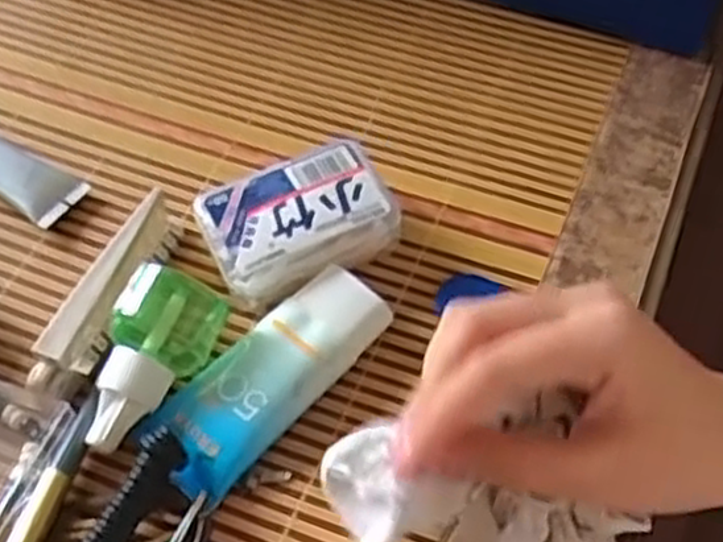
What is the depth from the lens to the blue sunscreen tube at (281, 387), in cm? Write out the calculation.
Edges: (174, 480), (368, 287)
Actual size parallel to the image plane ~ 11.8 cm
Size in the image = sqrt((368 - 174)**2 + (480 - 287)**2) = 274 px
Focal length ~ 960 px
Distance = focal length * actual size / size in the image = 960 * 11.8 / 274 = 41.3 cm
